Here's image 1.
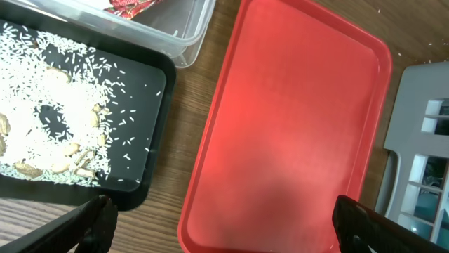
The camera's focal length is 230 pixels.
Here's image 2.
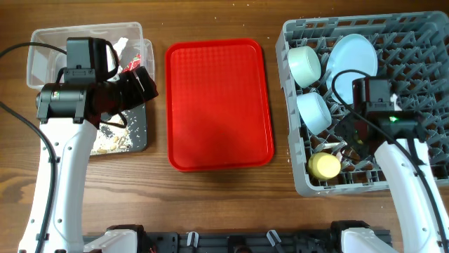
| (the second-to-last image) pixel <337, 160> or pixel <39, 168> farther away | pixel <337, 160> |
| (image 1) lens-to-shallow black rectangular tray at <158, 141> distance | 11 inches |
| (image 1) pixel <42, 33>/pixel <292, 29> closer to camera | pixel <42, 33> |
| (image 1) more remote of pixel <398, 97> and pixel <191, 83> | pixel <398, 97> |
